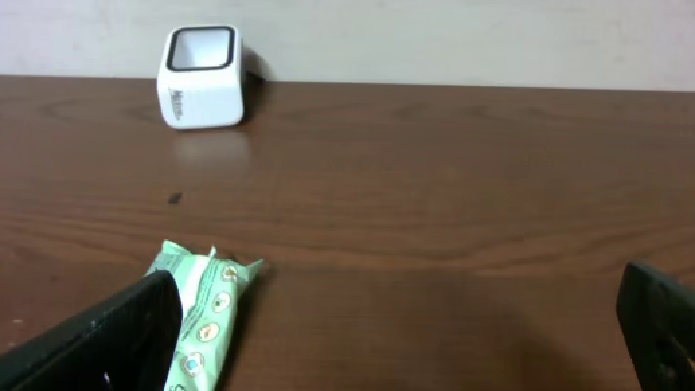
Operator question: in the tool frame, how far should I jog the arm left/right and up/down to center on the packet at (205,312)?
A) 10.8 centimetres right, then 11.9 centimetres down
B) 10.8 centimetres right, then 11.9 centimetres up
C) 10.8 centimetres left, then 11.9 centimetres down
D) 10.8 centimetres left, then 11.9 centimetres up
C
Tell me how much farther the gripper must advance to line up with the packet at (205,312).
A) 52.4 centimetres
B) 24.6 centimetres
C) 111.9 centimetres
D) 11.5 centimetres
D
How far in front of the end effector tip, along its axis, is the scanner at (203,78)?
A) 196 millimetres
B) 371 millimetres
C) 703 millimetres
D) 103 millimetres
B
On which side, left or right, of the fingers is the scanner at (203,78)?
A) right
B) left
B
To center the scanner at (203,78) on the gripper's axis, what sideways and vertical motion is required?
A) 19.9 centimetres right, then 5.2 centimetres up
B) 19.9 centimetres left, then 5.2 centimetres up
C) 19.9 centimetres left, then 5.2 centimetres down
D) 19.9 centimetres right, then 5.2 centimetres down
C
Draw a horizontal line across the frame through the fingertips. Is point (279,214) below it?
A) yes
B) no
B
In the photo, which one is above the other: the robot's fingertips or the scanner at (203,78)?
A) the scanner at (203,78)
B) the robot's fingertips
A
